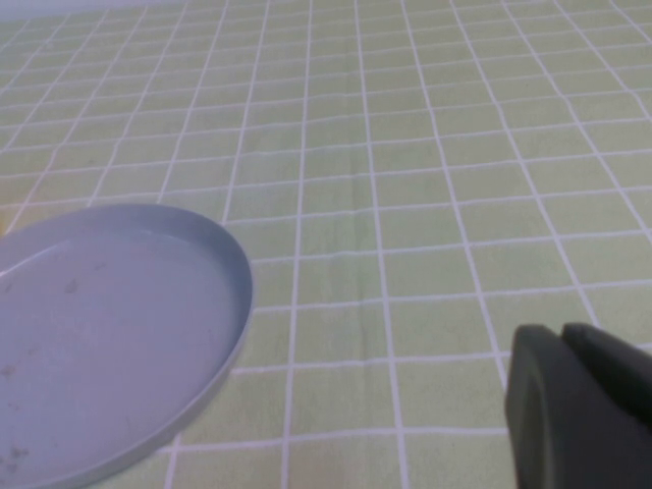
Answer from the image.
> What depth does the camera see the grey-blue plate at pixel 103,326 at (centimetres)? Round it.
34
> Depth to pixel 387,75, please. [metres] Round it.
0.55
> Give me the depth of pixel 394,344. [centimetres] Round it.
32
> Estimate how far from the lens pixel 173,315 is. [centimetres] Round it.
34
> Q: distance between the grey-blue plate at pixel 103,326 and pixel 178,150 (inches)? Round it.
8
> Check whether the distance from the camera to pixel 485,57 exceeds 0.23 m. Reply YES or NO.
YES.
